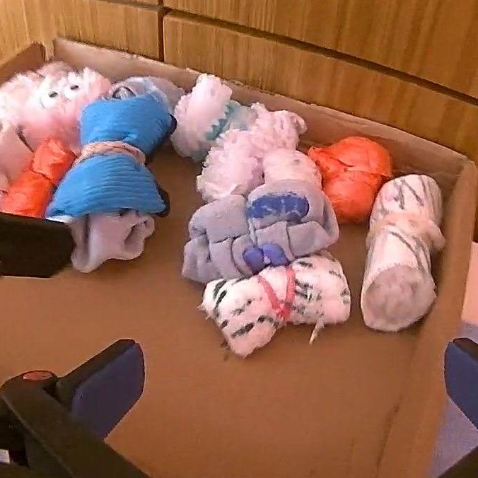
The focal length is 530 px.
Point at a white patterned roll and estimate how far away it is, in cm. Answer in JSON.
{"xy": [397, 293], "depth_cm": 24.5}
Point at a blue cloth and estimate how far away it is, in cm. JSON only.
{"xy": [99, 184], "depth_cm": 24.0}
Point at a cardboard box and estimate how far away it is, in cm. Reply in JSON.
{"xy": [342, 411], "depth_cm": 23.0}
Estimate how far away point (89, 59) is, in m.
0.343
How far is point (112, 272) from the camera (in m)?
0.264
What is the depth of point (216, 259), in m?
0.248
